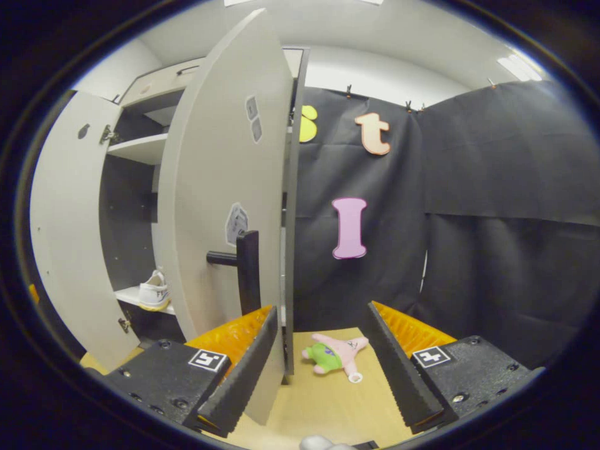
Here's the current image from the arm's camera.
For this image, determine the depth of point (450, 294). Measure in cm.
About 70.2 cm
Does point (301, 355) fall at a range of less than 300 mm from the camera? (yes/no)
No
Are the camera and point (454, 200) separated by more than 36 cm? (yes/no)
Yes
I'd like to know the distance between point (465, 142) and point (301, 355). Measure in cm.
About 124.3 cm
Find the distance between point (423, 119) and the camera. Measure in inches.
About 32.1 in
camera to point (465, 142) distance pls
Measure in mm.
About 574 mm
